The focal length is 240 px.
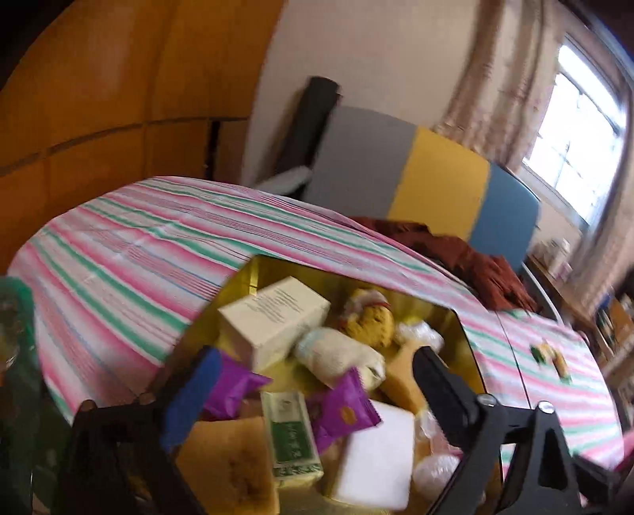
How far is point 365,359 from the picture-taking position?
203mm

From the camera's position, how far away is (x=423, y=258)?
0.498 meters

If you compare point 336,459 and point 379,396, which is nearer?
point 336,459

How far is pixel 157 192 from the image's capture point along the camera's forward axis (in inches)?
19.42

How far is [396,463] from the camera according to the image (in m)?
0.132

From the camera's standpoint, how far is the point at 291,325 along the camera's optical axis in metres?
0.208

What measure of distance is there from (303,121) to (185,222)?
2.888ft

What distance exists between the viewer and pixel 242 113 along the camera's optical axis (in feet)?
3.462

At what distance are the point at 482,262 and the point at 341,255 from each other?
1.063 ft

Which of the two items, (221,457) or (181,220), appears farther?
(181,220)

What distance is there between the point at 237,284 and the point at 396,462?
0.231 metres

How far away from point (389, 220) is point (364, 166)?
0.358m

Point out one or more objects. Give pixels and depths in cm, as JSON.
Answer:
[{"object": "green box", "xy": [293, 440], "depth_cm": 13.7}, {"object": "purple packet", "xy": [344, 408], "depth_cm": 15.7}]

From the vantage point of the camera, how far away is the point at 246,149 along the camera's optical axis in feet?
4.214

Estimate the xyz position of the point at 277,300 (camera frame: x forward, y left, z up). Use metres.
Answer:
(0.228, 0.036, -0.021)

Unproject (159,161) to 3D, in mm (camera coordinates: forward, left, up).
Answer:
(696, 581, 434)

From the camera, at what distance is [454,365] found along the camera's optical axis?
24.2 cm

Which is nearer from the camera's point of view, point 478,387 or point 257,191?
point 478,387
